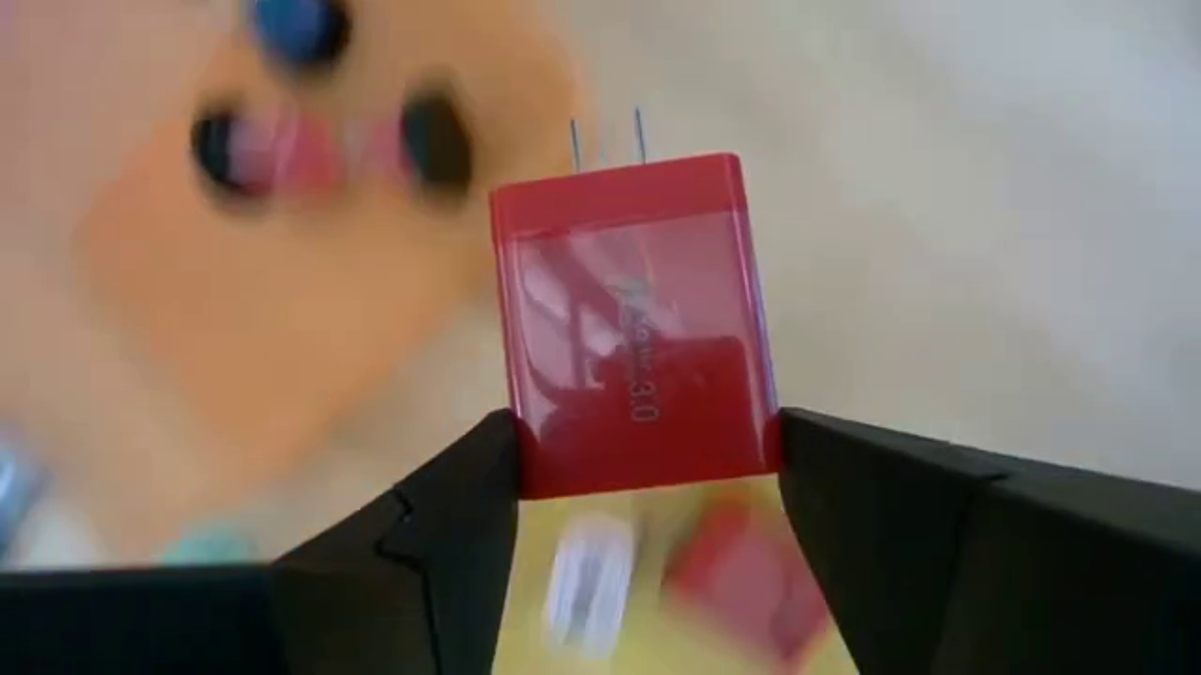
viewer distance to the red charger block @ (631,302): 10.3 cm
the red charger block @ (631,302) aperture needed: 4.3 cm
